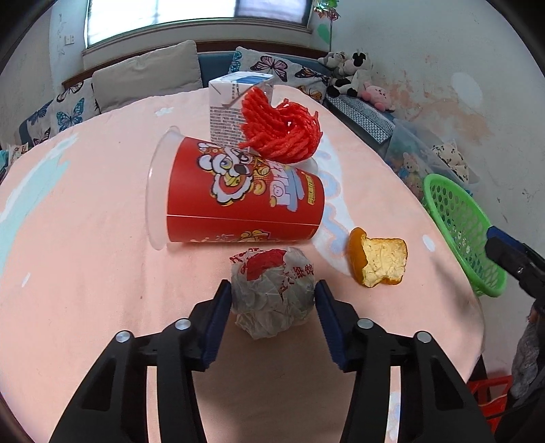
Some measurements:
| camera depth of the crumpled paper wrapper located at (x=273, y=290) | 107 millimetres |
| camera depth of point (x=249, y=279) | 110 millimetres |
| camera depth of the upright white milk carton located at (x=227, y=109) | 150 millimetres |
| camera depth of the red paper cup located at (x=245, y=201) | 124 millimetres |
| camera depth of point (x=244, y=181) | 123 millimetres |
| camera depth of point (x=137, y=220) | 170 millimetres |
